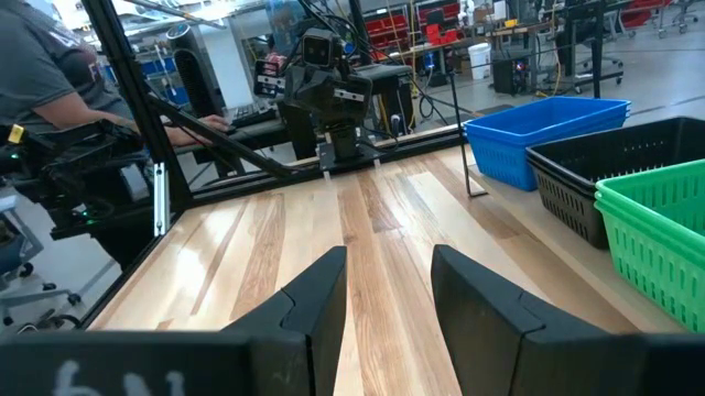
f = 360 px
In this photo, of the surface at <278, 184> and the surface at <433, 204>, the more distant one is the surface at <278, 184>.
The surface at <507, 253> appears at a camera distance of 38 cm.
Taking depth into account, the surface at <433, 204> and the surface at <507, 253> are 18 cm apart.
